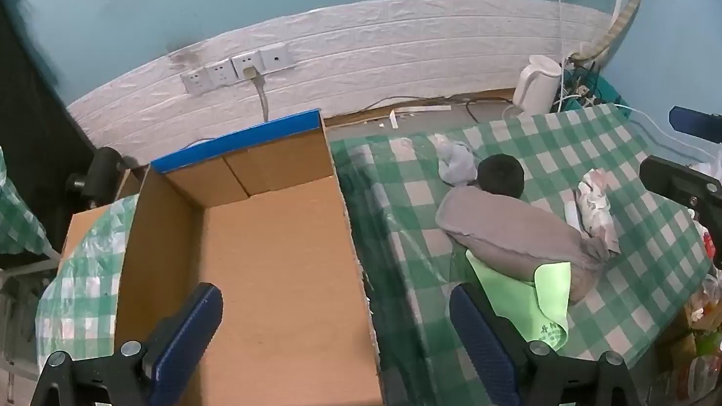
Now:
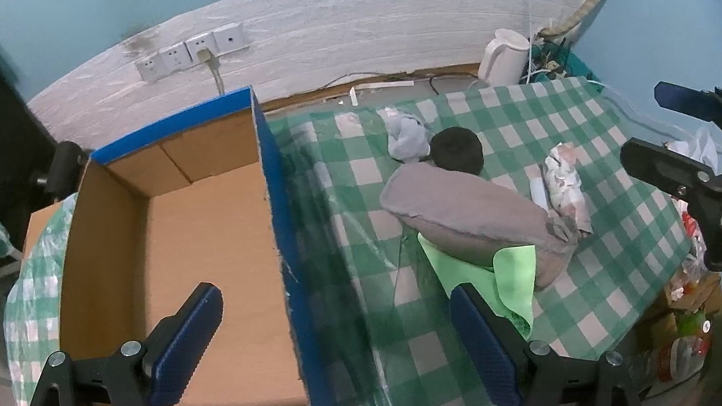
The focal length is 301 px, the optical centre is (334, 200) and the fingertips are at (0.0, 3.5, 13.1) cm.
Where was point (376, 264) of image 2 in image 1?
[429, 278]
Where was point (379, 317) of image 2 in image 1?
[432, 327]
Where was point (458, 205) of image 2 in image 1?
[503, 226]
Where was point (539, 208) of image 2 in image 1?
[573, 229]
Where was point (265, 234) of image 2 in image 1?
[331, 247]
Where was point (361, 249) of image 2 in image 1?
[416, 264]
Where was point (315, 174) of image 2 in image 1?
[373, 194]
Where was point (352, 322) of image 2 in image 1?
[407, 331]
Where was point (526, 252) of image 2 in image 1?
[562, 269]
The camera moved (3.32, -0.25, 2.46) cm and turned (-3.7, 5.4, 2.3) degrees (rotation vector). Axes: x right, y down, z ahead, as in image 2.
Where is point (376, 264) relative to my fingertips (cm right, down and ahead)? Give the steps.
Same point in image 1: (429, 278)
Lens distortion: too large to triangulate
Depth ≈ 27.7 cm
Right of the camera ≈ 4.0 cm
Down from the camera ≈ 6.0 cm
From the fingertips = (right, down, depth) − fingertips = (4.0, 6.0, 27.7) − (0.0, 3.5, 13.1) = (4.0, 2.5, 14.6) cm
Would closing now pinch that exact spot? no
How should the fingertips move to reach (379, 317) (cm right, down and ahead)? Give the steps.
Same point in image 1: (432, 327)
Lens distortion: too large to triangulate
Depth ≈ 24.8 cm
Right of the camera ≈ 4.0 cm
Down from the camera ≈ 10.3 cm
From the fingertips = (right, down, depth) − fingertips = (4.0, 10.3, 24.8) − (0.0, 3.5, 13.1) = (4.0, 6.8, 11.7) cm
Would closing now pinch that exact spot? no
